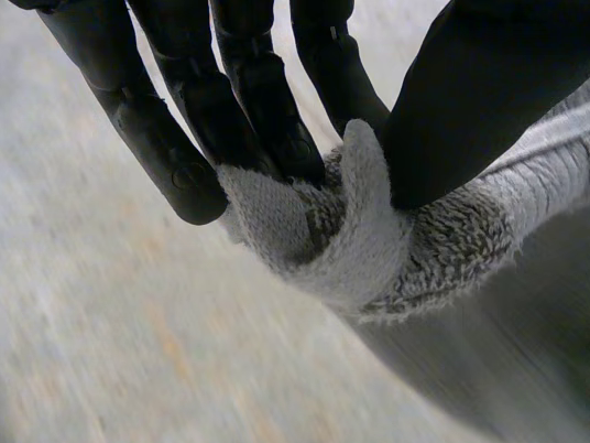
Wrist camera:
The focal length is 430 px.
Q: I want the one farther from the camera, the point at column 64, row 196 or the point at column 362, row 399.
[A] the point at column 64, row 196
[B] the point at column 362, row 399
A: [A] the point at column 64, row 196
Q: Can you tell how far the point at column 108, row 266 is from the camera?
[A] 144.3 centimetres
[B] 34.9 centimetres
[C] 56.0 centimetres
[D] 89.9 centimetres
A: [C] 56.0 centimetres
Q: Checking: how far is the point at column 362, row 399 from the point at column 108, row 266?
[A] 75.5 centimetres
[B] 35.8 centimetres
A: [B] 35.8 centimetres
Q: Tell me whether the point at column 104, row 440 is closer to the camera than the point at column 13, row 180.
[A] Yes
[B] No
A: [A] Yes
